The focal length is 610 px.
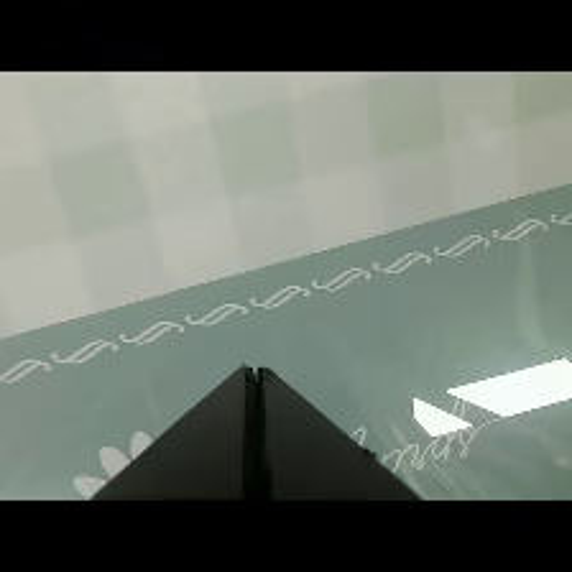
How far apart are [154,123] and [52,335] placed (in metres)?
0.118

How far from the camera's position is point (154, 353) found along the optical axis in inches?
12.75

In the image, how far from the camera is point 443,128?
319 mm

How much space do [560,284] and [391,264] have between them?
0.106 metres

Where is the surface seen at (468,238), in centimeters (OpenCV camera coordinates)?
(11.2, -3.2, 34.0)

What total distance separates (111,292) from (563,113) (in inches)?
10.12

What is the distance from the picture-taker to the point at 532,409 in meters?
0.378

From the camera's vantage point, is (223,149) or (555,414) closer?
(223,149)

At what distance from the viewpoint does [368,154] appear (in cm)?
31.6

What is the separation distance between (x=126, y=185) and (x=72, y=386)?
4.30 inches

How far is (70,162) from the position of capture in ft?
0.950

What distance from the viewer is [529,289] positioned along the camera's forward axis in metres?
0.356

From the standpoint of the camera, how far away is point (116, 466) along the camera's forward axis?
0.336 metres

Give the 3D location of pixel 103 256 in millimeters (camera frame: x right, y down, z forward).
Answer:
(-81, -20, 305)

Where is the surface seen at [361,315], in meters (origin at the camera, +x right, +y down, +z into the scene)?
(0.052, 0.011, 0.340)

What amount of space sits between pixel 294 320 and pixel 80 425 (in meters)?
0.128

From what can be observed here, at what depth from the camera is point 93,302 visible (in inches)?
12.23

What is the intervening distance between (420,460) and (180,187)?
217 mm

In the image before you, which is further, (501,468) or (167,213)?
(501,468)

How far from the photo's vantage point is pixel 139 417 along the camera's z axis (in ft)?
1.088

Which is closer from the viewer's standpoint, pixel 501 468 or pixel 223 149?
pixel 223 149
